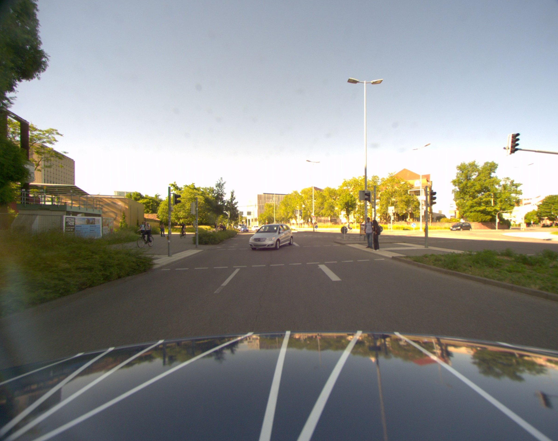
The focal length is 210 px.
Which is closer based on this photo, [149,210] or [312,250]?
[312,250]

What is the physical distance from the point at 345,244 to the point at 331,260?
559 centimetres

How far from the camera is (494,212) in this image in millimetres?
59471

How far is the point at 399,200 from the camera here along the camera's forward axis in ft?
216

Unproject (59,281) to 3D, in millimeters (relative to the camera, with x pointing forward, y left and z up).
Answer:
(4715, 4682, -1309)

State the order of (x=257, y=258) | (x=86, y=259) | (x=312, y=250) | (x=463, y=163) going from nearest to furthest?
(x=86, y=259), (x=257, y=258), (x=312, y=250), (x=463, y=163)

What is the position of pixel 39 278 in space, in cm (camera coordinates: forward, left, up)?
(463, 500, -123)

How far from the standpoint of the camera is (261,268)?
26.4 feet

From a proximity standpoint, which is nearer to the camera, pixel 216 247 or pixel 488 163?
pixel 216 247

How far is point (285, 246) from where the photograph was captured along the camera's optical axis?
15.4 metres

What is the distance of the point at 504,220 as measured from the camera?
2484 inches

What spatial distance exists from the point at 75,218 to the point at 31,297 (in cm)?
1485

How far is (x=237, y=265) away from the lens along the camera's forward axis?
8.87 meters

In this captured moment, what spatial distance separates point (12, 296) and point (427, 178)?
93.9m

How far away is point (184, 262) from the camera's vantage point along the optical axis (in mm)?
10031

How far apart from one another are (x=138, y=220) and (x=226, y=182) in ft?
98.5

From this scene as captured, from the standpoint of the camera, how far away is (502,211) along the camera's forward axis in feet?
199

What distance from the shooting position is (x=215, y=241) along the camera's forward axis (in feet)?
56.3

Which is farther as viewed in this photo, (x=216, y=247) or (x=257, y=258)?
(x=216, y=247)

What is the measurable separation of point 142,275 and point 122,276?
1.08m

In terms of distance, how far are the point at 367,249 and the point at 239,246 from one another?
31.6 feet

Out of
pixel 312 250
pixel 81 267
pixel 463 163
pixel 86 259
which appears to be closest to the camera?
pixel 81 267

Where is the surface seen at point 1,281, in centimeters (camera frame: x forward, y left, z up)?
(397, 491, -109)
